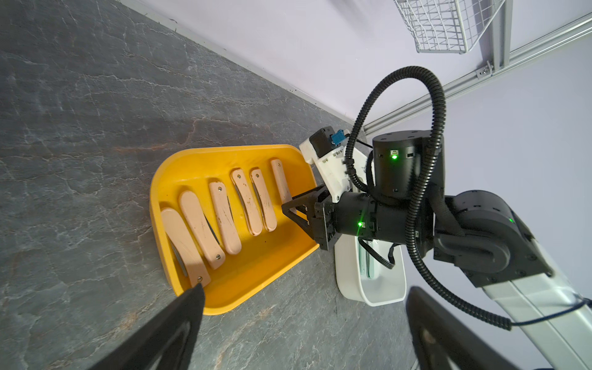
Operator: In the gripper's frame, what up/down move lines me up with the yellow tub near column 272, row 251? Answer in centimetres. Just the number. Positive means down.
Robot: 15.4
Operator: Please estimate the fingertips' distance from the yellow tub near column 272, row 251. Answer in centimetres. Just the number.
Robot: 24.7
